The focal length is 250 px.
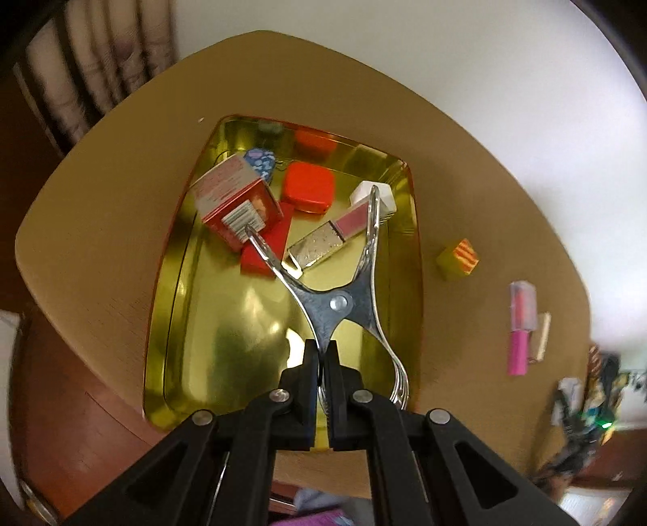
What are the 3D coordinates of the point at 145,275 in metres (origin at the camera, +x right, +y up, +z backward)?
(-0.152, 0.003, -0.180)

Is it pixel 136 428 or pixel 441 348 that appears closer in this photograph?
pixel 136 428

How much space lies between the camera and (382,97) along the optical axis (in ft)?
1.03

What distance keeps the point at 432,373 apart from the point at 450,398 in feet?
0.15

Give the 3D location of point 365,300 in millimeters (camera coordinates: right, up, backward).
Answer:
(23, -11, -116)

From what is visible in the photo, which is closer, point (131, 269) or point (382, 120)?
point (131, 269)

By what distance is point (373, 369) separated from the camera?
0.673 ft

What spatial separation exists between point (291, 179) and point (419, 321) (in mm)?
162

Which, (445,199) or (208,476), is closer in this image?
(208,476)

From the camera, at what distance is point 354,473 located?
18.1 cm

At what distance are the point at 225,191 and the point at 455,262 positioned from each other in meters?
0.23

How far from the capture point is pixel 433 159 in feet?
1.00

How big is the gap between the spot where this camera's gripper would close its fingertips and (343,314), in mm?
27

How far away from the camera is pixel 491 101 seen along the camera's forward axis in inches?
11.50

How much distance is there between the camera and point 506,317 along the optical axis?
272 millimetres

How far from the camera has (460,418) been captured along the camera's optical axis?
8.78 inches

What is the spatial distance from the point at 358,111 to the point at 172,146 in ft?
0.81

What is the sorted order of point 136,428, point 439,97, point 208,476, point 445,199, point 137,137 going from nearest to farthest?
point 208,476, point 136,428, point 137,137, point 445,199, point 439,97

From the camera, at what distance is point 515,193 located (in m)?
0.37

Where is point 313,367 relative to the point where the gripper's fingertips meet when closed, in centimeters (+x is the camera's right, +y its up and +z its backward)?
(-0.2, 0.0, 3.8)

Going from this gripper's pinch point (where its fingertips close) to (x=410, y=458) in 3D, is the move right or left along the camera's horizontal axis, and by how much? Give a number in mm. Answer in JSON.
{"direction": "right", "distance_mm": 23}

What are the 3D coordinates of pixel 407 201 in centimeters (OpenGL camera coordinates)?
(8.2, 7.1, -21.2)

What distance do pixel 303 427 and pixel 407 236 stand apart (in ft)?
0.61

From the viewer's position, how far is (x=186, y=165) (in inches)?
8.27

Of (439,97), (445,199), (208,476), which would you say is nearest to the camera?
(208,476)

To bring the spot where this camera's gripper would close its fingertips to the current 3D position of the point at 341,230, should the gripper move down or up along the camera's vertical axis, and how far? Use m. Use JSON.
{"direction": "up", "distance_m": 0.074}

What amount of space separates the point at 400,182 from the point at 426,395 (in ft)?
0.71
